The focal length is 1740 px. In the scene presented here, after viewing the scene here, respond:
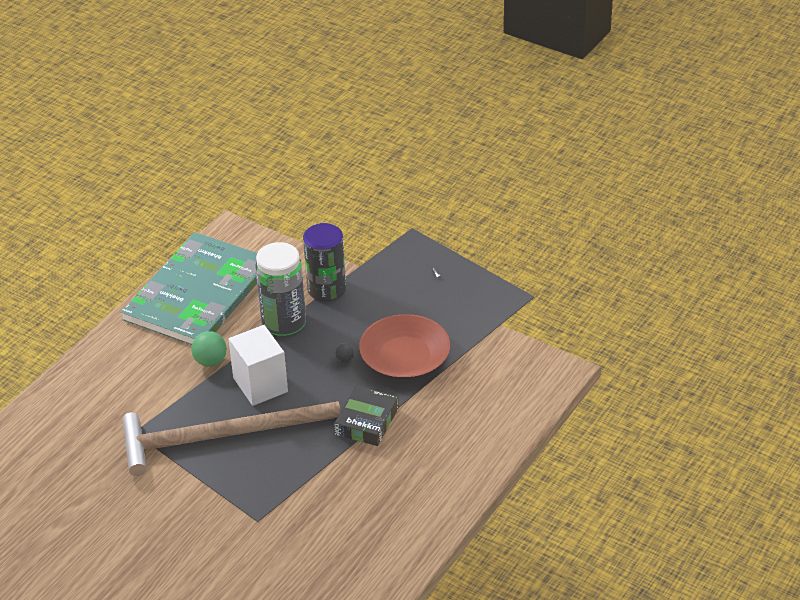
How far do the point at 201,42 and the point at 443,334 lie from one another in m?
2.04

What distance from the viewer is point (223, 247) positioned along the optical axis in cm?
299.7

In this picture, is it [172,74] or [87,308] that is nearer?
[87,308]

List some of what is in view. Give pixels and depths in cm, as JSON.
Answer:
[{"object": "box", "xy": [366, 415], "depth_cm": 267.7}]

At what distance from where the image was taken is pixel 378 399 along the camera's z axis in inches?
106.38

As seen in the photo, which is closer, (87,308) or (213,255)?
(213,255)

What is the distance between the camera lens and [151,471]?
2.64 m

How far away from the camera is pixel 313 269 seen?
9.406 feet

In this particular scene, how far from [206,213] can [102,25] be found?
2.881 feet

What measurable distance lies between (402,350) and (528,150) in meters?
1.53

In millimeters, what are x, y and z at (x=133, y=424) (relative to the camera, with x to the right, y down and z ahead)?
(-410, 192, 2676)

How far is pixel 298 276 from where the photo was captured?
2.78 meters

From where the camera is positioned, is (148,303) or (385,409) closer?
(385,409)

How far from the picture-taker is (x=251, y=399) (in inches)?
107.37

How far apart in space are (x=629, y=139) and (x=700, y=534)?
1253 millimetres

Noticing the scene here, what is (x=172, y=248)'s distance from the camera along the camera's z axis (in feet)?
13.13

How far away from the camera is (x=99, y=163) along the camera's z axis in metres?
4.24

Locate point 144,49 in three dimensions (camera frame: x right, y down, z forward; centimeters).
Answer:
(-67.7, -66.4, 460.4)
